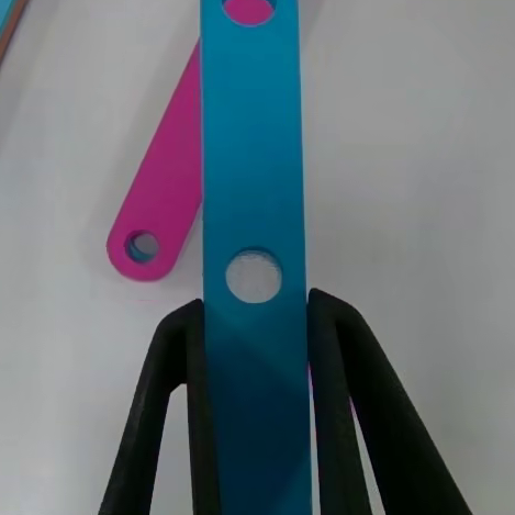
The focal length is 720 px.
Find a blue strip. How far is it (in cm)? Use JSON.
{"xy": [252, 113], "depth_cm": 13.1}
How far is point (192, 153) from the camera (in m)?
0.197
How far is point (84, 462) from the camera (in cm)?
19.5
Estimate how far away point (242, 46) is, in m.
0.132
